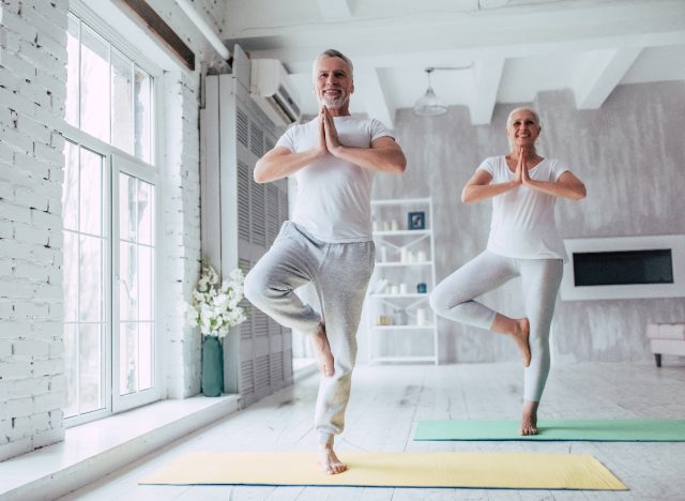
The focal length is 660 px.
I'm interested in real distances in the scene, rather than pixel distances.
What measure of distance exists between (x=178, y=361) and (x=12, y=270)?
1730 mm

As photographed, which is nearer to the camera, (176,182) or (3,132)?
(3,132)

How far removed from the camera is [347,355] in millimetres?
2391

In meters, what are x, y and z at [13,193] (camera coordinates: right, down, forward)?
(-1.26, -0.22, 2.52)

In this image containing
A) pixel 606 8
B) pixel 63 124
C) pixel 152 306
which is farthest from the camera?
pixel 606 8

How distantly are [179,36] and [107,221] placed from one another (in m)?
1.42

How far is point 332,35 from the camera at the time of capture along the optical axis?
520 centimetres

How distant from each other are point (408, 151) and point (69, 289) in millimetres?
5311

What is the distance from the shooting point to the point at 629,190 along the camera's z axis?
7.42m

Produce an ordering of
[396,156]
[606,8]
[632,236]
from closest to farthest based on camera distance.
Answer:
[396,156] → [606,8] → [632,236]

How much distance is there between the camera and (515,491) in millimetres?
2117

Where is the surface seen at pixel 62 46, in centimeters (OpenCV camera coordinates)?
(-123, -90, 290)

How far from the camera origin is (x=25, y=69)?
104 inches

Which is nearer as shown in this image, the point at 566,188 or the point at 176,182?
the point at 566,188

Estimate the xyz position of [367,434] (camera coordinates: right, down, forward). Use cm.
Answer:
(12, 89, 319)

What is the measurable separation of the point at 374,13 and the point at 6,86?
3183mm

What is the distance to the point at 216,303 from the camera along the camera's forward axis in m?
4.14

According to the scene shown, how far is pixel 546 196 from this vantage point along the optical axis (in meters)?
3.09

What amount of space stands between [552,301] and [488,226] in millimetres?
4782

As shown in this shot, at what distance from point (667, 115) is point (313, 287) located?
21.1 feet

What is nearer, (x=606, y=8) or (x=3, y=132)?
(x=3, y=132)

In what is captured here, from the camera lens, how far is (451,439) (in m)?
2.96

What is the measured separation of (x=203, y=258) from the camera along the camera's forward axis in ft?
14.8
